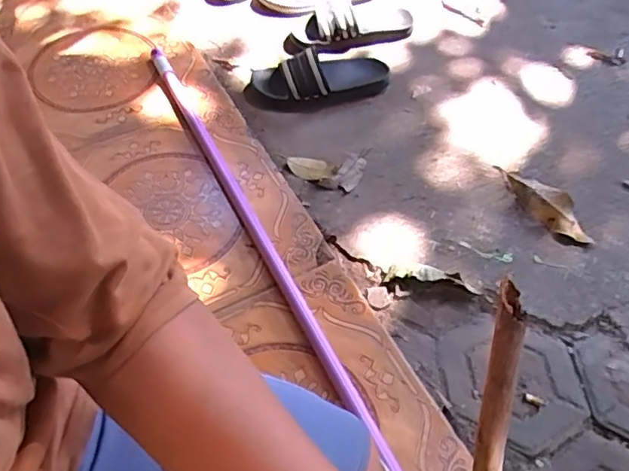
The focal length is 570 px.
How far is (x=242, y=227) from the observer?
0.91m

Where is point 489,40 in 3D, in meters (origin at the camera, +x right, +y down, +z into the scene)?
(0.378, -0.423, 1.246)

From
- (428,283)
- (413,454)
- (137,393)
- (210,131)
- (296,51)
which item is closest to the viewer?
(137,393)

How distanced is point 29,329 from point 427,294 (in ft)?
2.19

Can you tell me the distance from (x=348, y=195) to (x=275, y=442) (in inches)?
27.43

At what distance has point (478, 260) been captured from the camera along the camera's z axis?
36.13 inches

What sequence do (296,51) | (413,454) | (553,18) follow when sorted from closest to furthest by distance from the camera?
(413,454), (296,51), (553,18)

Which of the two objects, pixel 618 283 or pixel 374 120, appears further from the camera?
pixel 374 120

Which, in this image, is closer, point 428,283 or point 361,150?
point 428,283

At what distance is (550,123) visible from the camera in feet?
3.66

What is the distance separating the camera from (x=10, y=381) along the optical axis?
28.2cm

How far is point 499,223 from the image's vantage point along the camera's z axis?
0.96 m

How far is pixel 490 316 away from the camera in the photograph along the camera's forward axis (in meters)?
0.88

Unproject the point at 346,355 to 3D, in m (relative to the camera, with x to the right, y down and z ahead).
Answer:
(0.044, 0.166, 0.789)

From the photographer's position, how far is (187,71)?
112.3cm

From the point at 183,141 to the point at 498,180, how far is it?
0.56m

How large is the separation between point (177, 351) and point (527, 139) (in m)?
0.97

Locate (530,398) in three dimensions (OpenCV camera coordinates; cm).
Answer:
(29.4, 22.2, 78.4)

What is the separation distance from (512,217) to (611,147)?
265mm

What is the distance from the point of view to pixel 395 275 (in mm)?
869

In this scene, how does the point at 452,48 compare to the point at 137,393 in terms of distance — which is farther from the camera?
the point at 452,48

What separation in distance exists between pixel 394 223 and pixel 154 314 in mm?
660

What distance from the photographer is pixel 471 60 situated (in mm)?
1200
